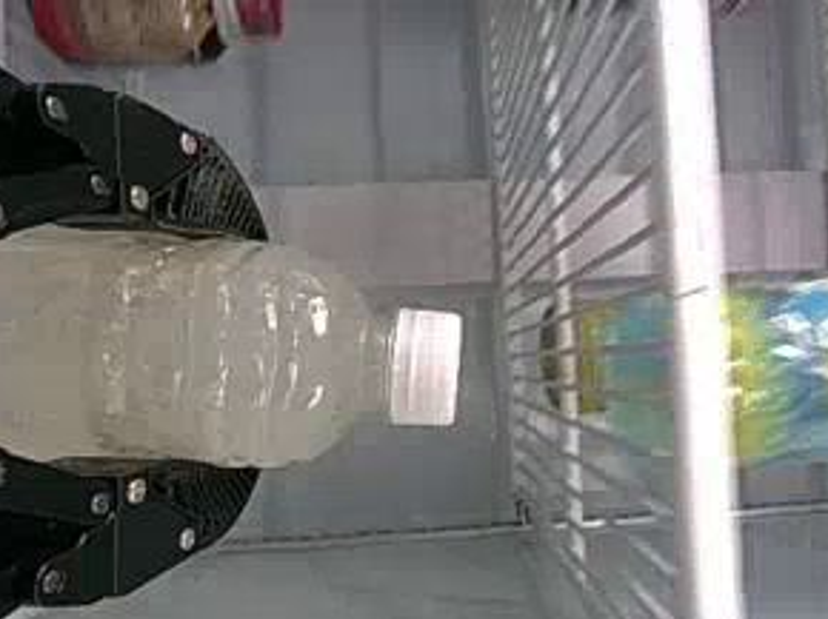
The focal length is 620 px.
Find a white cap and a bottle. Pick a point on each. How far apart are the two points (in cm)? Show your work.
White cap: pixel (423, 357), depth ≈ 15.8 cm
Bottle: pixel (164, 349), depth ≈ 14.1 cm
Gap across the image ≈ 5.8 cm
Depth gap = 15.8 − 14.1 = 1.7 cm
Straight-line distance = √(gap across the image² + depth gap²) = √(5.8² + 1.7²) = 6.0 cm
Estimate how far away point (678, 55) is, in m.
0.158
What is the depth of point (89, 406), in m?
0.142
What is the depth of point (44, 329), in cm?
13.9
